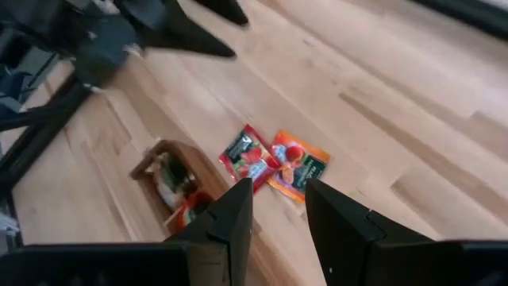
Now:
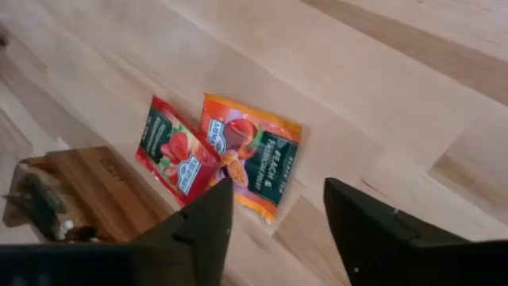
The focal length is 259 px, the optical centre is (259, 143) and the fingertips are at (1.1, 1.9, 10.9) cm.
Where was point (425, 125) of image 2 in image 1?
[390, 165]
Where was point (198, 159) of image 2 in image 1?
[267, 163]
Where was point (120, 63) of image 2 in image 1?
[226, 105]
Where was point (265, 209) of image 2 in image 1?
[300, 198]
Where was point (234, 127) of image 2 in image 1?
[292, 149]
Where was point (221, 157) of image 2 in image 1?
[281, 165]
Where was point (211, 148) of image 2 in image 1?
[276, 159]
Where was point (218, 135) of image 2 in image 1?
[281, 153]
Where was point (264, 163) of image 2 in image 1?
[305, 171]
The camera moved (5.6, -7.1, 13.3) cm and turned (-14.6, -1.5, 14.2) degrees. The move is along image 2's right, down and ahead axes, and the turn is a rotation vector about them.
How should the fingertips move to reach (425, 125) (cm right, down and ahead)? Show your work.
Match in image 1: (390, 165)
Lens distortion: small
With the camera's turn undone = (390, 165) rotated by (14.6, 1.5, -14.2) degrees = (395, 64)
Parallax in y = 64 - 125 = -61 px
Pixels from centre = 64 - 143 = -79 px
Depth = (focal length × move down - pixels from centre × move ahead) / parallax = (259 × (-7.1) - (-79) × 13.3) / (-61) = (-1838.9 - (-1050.7)) / (-61) = -788.2 / (-61) = 12.9 cm
Right of the camera ≈ 8.4 cm
Down from the camera ≈ -0.9 cm
Offset = (right, down, depth) - fingertips = (8.4, -0.9, 12.9) - (1.1, 1.9, 10.9) = (7.3, -2.8, 2.0) cm
Would the fingertips close on that exact spot? no
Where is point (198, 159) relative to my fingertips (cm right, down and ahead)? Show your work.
Match in image 1: (267, 163)
Lens distortion: small
With the camera's turn undone = (267, 163) rotated by (14.6, 1.5, -14.2) degrees = (270, 94)
Parallax in x = 270 - 198 = 72 px
Pixels from centre = 270 - 259 = 11 px
Depth = (focal length × move right - pixels from centre × move ahead) / parallax = (259 × 5.6 - 11 × 13.3) / 72 = (1450.4 - 146.3) / 72 = 1304.1 / 72 = 18.1 cm
Right of the camera = (x - centre x) × depth / focal length = (198 - 259) × 18.1 / 259 = -4.3 cm
Down from the camera = (y - centre y) × depth / focal length = (159 - 143) × 18.1 / 259 = 1.1 cm
Offset = (right, down, depth) - fingertips = (-4.3, 1.1, 18.1) - (1.1, 1.9, 10.9) = (-5.4, -0.8, 7.2) cm
Would the fingertips close on that exact spot? no
